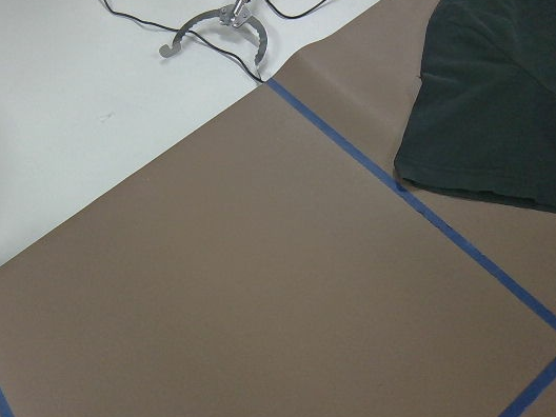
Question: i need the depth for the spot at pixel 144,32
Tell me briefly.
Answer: The distance between the lens and the spot at pixel 144,32 is 78.9 centimetres.

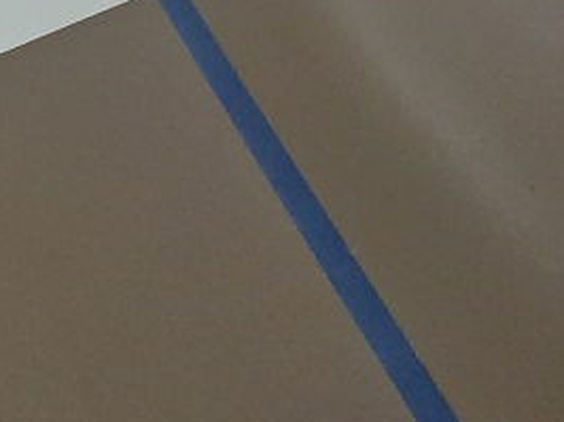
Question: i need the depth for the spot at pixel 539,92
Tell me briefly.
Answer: The distance between the lens and the spot at pixel 539,92 is 33.4 centimetres.

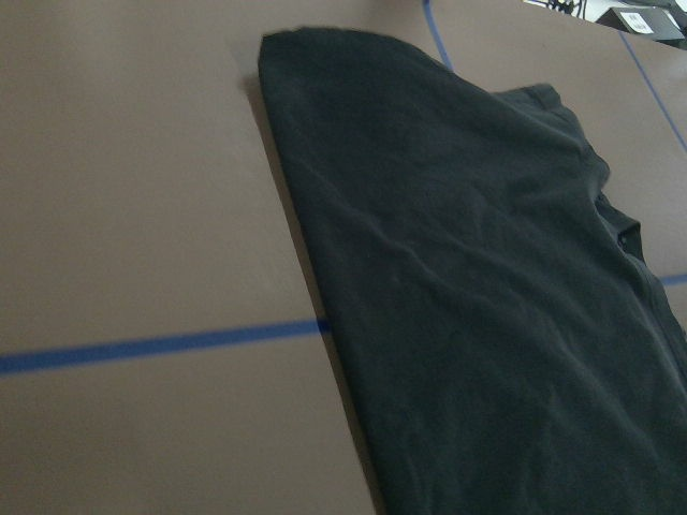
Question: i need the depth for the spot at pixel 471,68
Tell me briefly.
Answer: The distance between the lens and the spot at pixel 471,68 is 50.0 centimetres.

